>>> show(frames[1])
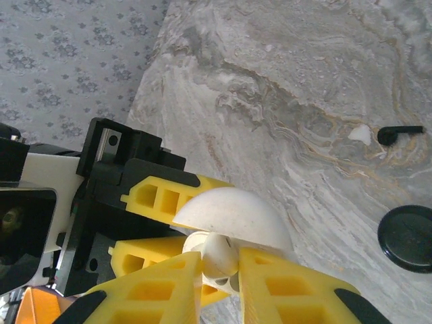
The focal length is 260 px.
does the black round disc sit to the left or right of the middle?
right

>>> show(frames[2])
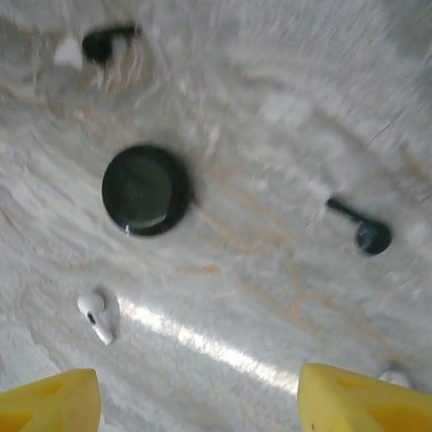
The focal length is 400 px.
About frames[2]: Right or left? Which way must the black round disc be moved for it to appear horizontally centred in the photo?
right

